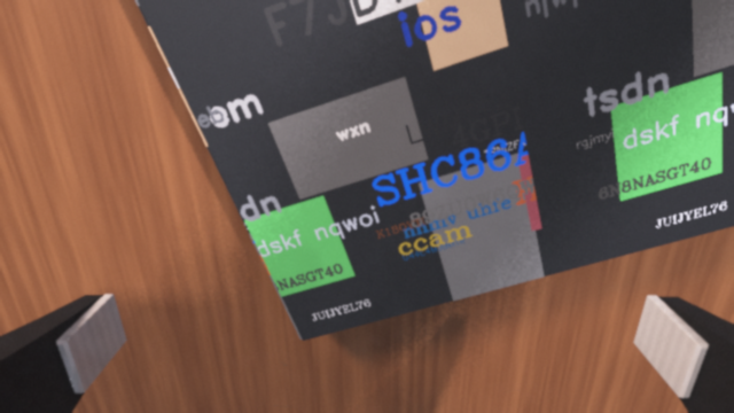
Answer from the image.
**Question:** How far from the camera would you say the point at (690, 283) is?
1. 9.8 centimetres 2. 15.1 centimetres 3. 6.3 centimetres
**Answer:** 2

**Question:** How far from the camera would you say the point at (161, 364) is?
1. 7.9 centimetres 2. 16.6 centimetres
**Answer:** 2

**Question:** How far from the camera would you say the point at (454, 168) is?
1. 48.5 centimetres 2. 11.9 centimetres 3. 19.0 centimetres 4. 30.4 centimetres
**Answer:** 2

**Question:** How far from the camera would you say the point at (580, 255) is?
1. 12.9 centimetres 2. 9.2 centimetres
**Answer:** 1

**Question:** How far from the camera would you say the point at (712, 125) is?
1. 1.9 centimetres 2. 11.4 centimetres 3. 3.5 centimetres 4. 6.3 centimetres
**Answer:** 2

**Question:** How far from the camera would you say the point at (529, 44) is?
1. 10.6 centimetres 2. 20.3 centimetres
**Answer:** 1

